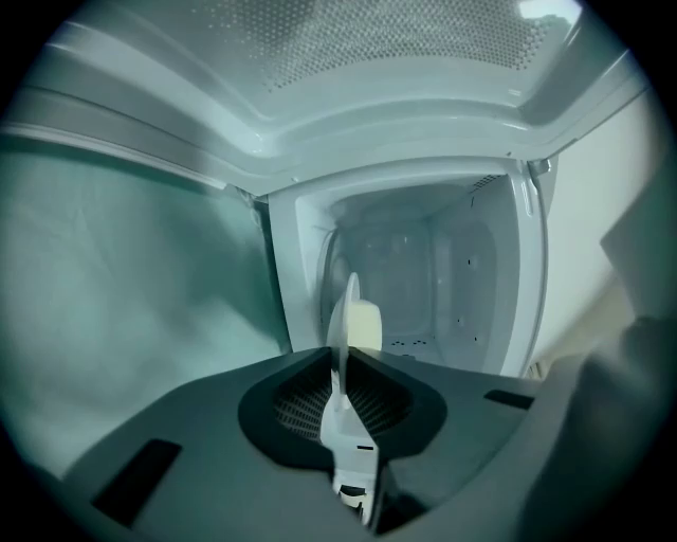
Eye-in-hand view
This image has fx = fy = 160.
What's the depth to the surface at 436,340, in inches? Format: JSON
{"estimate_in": 12.4}

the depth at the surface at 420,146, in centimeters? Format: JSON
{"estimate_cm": 7.5}

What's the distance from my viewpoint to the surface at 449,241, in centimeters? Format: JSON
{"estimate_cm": 24.9}

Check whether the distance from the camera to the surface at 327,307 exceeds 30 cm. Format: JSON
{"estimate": false}

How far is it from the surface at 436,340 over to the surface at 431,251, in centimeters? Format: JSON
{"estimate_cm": 20.3}

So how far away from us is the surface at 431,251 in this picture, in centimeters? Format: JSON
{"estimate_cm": 32.1}

